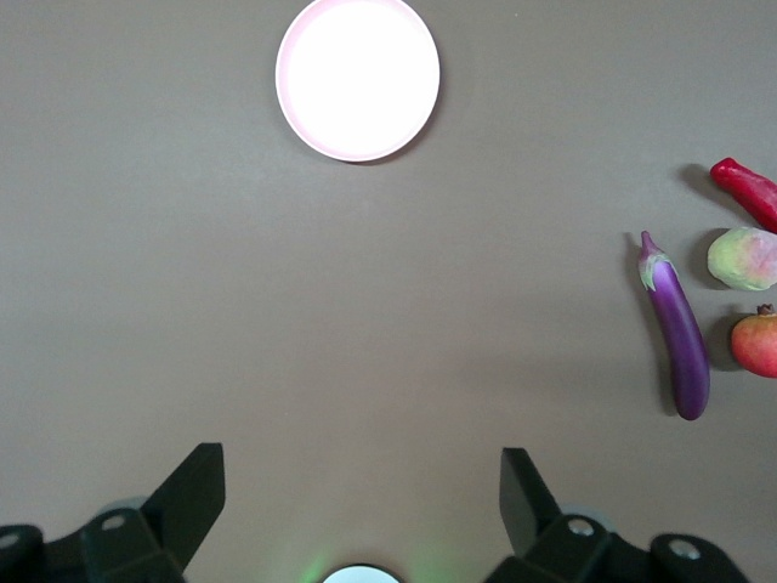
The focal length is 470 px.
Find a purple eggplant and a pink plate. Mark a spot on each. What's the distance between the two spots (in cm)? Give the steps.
Purple eggplant: pixel (688, 361), depth ~ 58.1 cm
Pink plate: pixel (357, 67), depth ~ 57.8 cm
Gap in the image plane ~ 54.9 cm
Depth gap = 58.1 - 57.8 = 0.3 cm
Distance = sqrt(gap in the image plane**2 + depth gap**2) = sqrt(54.9**2 + 0.3**2) = 54.9 cm
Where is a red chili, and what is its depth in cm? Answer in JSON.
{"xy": [750, 188], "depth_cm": 53.4}
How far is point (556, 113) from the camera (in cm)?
57.6
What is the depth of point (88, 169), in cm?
62.9
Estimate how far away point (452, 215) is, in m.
0.60
